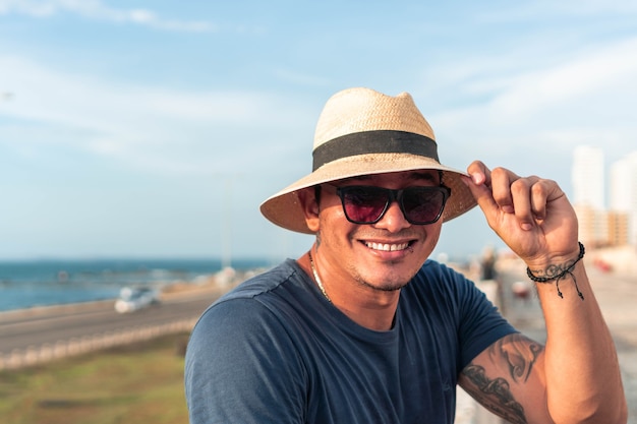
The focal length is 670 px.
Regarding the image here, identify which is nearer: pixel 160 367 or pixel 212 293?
pixel 160 367

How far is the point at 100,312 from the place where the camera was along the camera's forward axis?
44.6 meters

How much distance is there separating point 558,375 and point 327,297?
85cm

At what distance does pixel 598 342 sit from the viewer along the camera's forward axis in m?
2.28

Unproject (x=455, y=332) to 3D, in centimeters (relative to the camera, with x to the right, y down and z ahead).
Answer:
(56, 49, 274)

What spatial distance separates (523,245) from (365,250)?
1.86 ft

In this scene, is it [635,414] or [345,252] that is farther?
[635,414]

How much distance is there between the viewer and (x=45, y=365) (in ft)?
76.1

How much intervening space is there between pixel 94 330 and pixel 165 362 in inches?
383

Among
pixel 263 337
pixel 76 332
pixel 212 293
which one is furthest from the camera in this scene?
pixel 212 293

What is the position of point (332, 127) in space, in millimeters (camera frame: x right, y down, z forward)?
(53, -323, 2576)

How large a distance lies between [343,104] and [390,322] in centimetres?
85

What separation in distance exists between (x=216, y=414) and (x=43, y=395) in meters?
19.6

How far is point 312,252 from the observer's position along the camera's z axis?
2662 mm

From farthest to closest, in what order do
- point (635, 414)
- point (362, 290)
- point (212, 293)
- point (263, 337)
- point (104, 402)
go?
point (212, 293) → point (104, 402) → point (635, 414) → point (362, 290) → point (263, 337)

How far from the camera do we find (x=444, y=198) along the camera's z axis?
254 centimetres

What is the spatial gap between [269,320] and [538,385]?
1.15 meters

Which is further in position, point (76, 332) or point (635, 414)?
point (76, 332)

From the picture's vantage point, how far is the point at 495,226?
2332mm

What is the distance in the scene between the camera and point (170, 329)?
3191cm

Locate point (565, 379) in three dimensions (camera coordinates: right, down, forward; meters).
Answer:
(0.86, 0.58, 2.34)

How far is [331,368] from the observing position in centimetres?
216

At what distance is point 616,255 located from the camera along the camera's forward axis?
2534 inches
